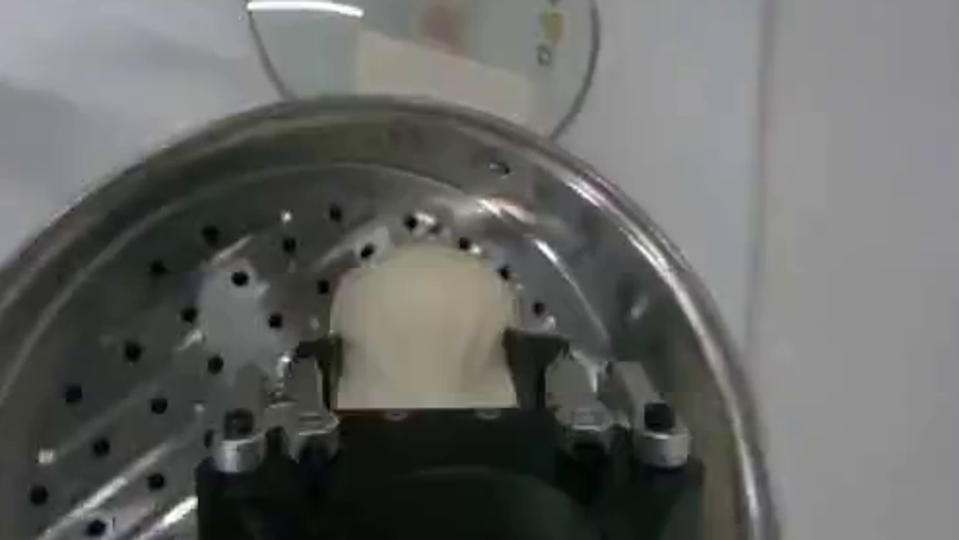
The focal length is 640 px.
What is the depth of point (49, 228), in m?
0.176
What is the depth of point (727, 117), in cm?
54.9
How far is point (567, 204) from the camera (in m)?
0.246
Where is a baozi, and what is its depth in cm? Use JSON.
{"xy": [422, 329], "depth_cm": 19.4}
